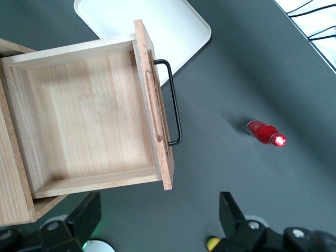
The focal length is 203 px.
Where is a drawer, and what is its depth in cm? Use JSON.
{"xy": [90, 116], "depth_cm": 46.2}
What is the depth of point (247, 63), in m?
0.613
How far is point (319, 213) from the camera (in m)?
0.657
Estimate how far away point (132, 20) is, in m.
0.625
